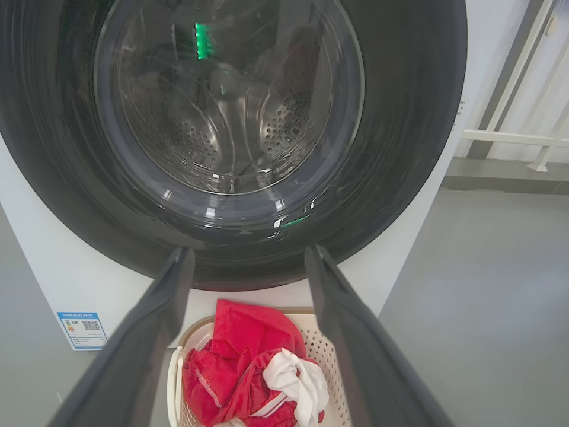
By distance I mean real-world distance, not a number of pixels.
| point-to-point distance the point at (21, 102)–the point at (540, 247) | 151.5 centimeters |
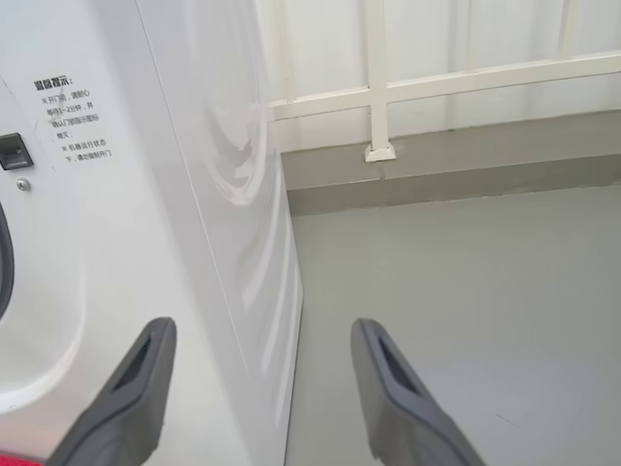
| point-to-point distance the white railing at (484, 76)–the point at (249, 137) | 89.5 centimeters |
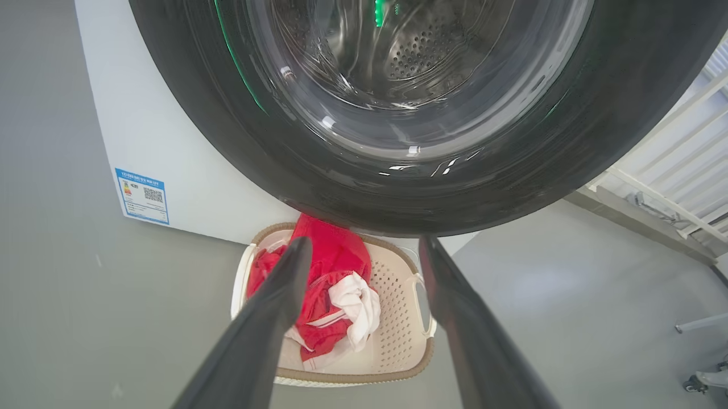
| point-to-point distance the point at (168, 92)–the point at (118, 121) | 9.5 centimeters |
